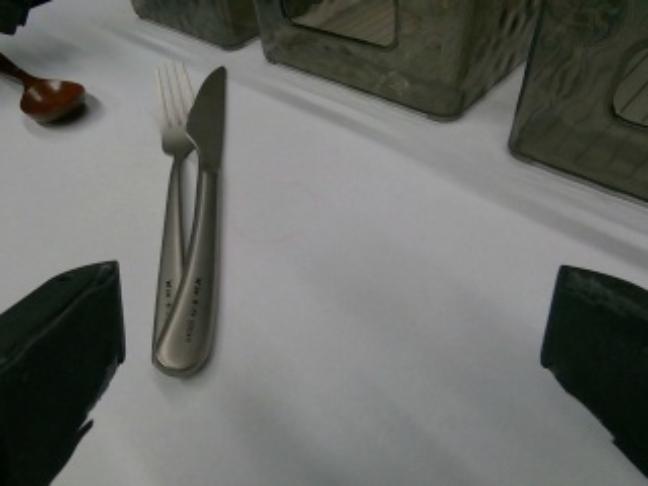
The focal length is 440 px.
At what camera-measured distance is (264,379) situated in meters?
0.148

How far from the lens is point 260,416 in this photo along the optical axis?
0.139 meters

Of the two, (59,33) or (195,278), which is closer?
(195,278)

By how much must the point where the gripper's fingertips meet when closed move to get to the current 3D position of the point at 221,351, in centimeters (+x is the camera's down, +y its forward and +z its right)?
(3.1, 4.3, -3.6)

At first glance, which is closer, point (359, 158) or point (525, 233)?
point (525, 233)

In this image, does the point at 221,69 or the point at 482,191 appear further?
the point at 221,69

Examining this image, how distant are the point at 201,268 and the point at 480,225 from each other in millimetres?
115

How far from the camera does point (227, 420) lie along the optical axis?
140mm

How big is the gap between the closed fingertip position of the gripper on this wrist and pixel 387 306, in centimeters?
5.6

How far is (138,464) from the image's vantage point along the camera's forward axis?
0.132 m

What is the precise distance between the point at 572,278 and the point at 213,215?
15.0 cm

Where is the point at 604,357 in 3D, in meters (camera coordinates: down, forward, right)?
(0.020, 0.080, 0.048)

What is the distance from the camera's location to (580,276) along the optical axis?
0.085 metres

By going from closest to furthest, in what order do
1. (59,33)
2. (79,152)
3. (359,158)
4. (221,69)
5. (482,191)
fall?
(482,191) < (359,158) < (79,152) < (221,69) < (59,33)

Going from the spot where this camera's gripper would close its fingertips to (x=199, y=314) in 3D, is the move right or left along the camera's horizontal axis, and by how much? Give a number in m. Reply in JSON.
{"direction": "left", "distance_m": 0.046}

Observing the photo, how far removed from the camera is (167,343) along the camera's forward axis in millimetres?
154

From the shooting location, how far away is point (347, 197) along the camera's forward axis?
201mm

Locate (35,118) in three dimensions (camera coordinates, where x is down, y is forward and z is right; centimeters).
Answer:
(-8.1, 26.9, -18.8)

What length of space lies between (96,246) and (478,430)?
0.174 meters

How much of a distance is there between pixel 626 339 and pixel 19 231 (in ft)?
0.809

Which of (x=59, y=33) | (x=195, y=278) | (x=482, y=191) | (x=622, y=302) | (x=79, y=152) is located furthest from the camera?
(x=59, y=33)

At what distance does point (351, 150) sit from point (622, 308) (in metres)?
0.161

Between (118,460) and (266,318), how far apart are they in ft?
0.219

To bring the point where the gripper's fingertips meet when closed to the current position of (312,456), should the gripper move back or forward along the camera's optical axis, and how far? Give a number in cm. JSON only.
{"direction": "forward", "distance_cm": 1.8}

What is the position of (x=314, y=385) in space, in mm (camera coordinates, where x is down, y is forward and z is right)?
(47, 145, -3)

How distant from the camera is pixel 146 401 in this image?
0.146 meters

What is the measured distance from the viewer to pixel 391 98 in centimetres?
24.5
